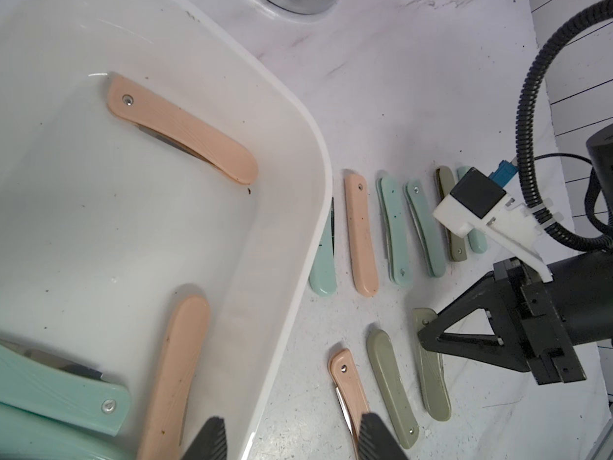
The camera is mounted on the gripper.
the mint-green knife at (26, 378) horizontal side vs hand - Left
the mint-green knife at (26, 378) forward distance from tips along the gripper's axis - 4.9 centimeters
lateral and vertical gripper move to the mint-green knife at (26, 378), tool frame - 11.9 centimeters to the left, 3.7 centimeters down
